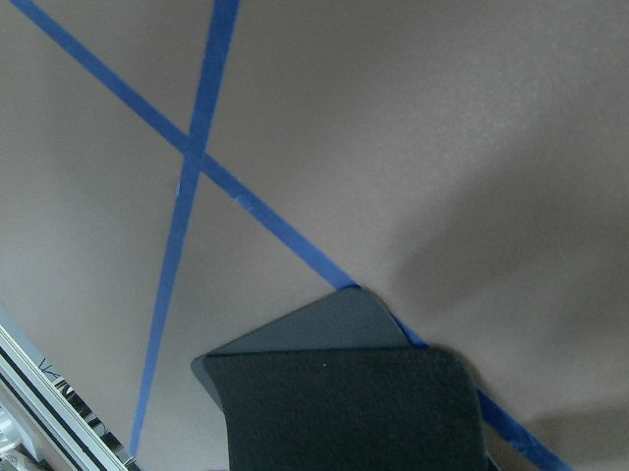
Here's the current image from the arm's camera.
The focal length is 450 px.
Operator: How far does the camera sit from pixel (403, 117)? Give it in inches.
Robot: It's roughly 5.0 inches from the lens.
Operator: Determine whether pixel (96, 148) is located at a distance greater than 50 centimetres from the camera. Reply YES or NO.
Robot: NO
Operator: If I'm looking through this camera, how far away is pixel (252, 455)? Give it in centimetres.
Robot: I'd say 25.0 centimetres.
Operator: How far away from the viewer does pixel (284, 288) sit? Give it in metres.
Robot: It's 0.193 metres away.
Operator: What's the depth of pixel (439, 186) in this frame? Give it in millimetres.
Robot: About 130 millimetres.
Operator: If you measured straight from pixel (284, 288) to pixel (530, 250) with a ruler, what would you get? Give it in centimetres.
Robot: Around 10.2 centimetres.
